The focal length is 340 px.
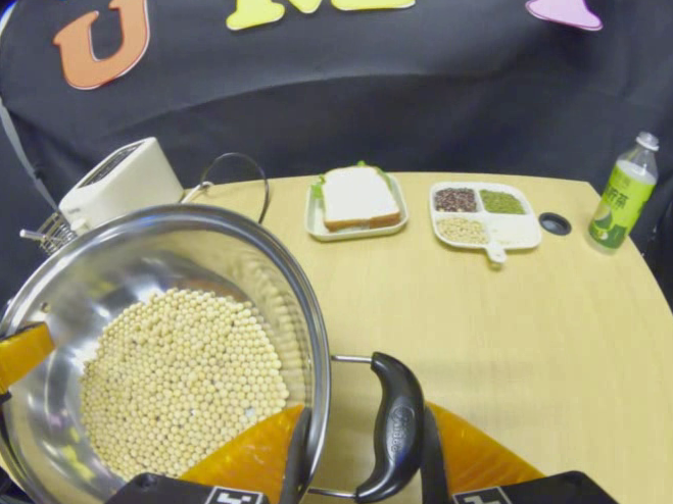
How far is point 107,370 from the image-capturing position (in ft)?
0.681

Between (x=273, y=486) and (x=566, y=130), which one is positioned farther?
(x=566, y=130)

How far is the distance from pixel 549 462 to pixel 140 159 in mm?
750

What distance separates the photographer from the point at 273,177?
2.390 ft

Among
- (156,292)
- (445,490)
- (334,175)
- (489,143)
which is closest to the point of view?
(445,490)

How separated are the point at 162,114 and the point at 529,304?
0.801 m

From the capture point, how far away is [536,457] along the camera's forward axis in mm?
209

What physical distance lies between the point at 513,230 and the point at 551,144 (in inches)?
14.78

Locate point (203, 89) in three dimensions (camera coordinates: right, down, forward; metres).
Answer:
(-0.281, -0.394, 0.569)

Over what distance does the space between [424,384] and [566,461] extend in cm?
18.5

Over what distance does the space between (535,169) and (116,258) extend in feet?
2.643

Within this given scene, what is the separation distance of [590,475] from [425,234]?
41.7cm

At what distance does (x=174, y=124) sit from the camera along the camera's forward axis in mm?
626

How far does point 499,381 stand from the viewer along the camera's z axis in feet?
0.930

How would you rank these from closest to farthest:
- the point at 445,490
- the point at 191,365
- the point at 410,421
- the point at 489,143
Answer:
1. the point at 445,490
2. the point at 410,421
3. the point at 191,365
4. the point at 489,143

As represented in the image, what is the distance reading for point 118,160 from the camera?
496mm

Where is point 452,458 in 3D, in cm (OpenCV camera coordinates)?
(3.9, 7.8, 8.4)

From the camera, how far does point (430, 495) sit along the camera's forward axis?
0.221ft

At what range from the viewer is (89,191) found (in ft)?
1.308

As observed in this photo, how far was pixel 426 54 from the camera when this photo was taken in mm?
500

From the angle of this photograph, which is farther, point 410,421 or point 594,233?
point 594,233

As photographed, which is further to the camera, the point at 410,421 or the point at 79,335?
the point at 79,335

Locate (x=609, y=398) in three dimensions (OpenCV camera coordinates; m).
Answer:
(0.299, 0.174, 0.229)
